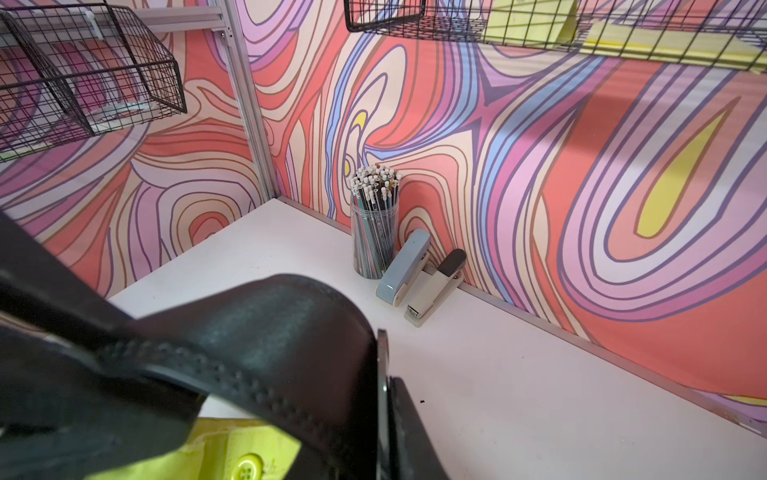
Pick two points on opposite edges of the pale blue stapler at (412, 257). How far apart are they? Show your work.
Actual size ≈ 15.1 cm
Edge pixels: (384, 301), (428, 232)
Size in pixels = √((428 − 384)² + (301 − 232)²) = 82 px
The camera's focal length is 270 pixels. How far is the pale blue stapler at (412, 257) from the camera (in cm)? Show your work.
Depth = focal length × actual size / size in pixels = 270 × 15.1 / 82 = 49.7 cm
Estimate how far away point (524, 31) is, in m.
0.17
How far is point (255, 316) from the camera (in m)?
0.07
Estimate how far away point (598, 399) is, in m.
0.37
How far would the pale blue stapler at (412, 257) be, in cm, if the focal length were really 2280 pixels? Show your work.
Depth = focal length × actual size / size in pixels = 2280 × 15.1 / 82 = 419.9 cm
